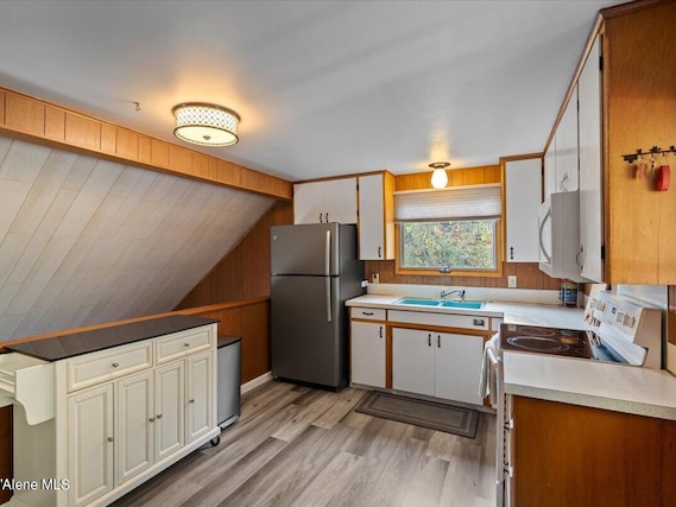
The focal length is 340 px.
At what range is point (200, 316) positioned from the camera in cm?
280

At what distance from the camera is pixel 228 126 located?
2.02 m

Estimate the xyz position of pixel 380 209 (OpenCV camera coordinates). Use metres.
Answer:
(0.45, -0.46, 3.62)

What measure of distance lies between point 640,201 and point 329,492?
2.08 m

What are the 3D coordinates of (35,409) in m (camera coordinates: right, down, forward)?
(-1.39, 0.71, 1.52)

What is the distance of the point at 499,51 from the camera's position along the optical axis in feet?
4.86

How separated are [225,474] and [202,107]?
2.23 metres

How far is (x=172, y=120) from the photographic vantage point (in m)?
2.13

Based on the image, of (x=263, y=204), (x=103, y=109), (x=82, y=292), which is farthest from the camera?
(x=263, y=204)

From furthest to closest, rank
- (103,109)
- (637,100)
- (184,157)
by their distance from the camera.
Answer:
(184,157)
(103,109)
(637,100)

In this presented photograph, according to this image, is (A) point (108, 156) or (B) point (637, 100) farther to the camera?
(A) point (108, 156)

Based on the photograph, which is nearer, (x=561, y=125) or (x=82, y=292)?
(x=561, y=125)

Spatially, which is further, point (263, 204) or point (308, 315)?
point (263, 204)

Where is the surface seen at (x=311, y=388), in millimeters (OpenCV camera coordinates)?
(-273, 1382, 3476)

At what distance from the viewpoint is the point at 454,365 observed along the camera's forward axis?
9.93 ft

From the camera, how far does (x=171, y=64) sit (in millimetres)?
1500

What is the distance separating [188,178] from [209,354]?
1.54m

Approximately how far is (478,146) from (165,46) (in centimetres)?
233

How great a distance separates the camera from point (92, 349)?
5.67 feet

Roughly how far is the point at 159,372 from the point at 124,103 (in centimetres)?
159

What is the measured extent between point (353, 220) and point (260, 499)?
2606 mm

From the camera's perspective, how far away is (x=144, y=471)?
6.38 ft

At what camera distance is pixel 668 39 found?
1203 mm
